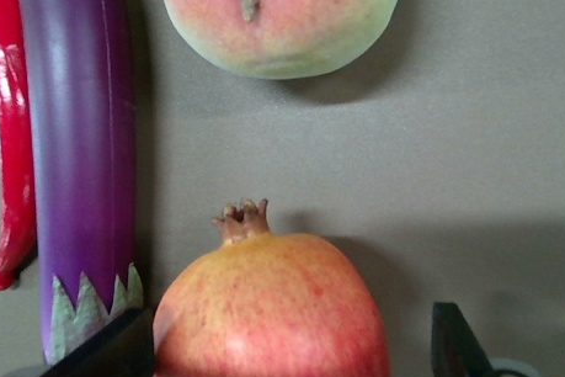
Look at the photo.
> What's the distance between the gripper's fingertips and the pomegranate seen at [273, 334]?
1.3 inches.
